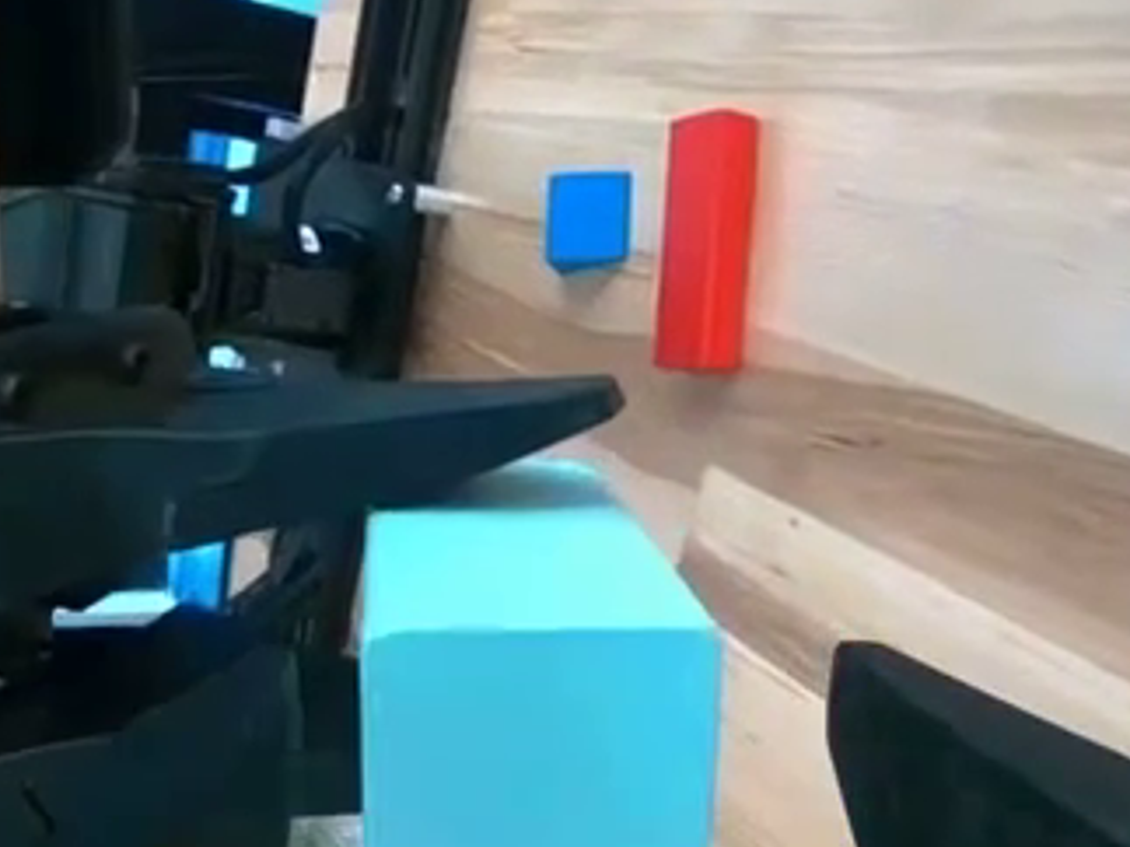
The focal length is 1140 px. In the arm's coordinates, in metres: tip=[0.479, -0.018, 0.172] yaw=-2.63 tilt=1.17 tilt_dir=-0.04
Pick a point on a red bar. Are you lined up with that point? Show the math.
Red bar: pixel (715, 138)
Spot straight below the gripper: (580, 692)
Offset right in the picture ≈ -0.157 m (measured in the arm's xy plane; from this camera angle, the point appears right of the landing spot)
Offset up in the picture ≈ 0.158 m
Picture right, in the arm's axes = (cos(yaw), sin(yaw)) = (cos(-2.63), sin(-2.63)) = (-0.872, -0.490)
Picture up, in the arm's axes = (-sin(yaw), cos(yaw)) = (0.490, -0.872)
Move = offset right × picture right + offset up × picture up = -0.157 × (-0.872, -0.490) + 0.158 × (0.490, -0.872) = (0.214, -0.061) m
New position = tip + move = (0.479, -0.018) + (0.214, -0.061) = (0.693, -0.079) m
Length of the move = √(0.214² + (-0.061)²) = 0.223 m
Lined up (within 0.02 m)? 0.223 ≥ 0.02, so no
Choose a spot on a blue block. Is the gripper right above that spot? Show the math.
Blue block: pixel (537, 628)
Spot straight below the gripper: (580, 692)
Offset right in the picture ≈ 0.012 m (measured in the arm's xy plane; from this camera angle, the point appears left of the landing spot)
Offset up in the picture ≈ 0.006 m
Picture right, in the arm's axes = (cos(yaw), sin(yaw)) = (cos(-2.63), sin(-2.63)) = (-0.872, -0.490)
Picture up, in the arm's axes = (-sin(yaw), cos(yaw)) = (0.490, -0.872)
Move = offset right × picture right + offset up × picture up = 0.012 × (-0.872, -0.490) + 0.006 × (0.490, -0.872) = (-0.008, -0.011) m
New position = tip + move = (0.479, -0.018) + (-0.008, -0.011) = (0.471, -0.029) m
Length of the move = √((-0.008)² + (-0.011)²) = 0.014 m
Lined up (within 0.02 m)? 0.014 < 0.02, so yes
